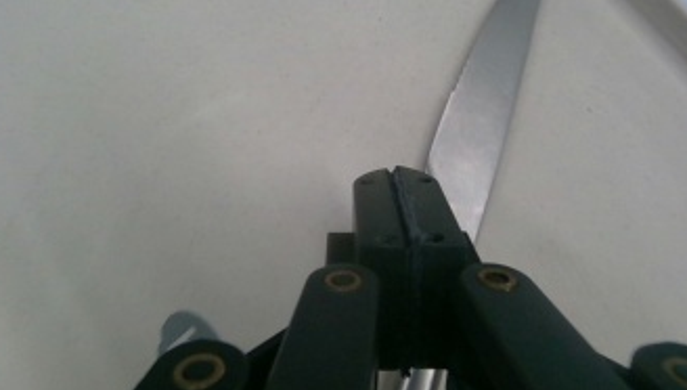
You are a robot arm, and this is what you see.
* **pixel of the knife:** 486,107
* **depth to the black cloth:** Black cloth not found
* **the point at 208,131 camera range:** 0.152 meters
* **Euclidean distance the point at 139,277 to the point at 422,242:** 0.103 meters
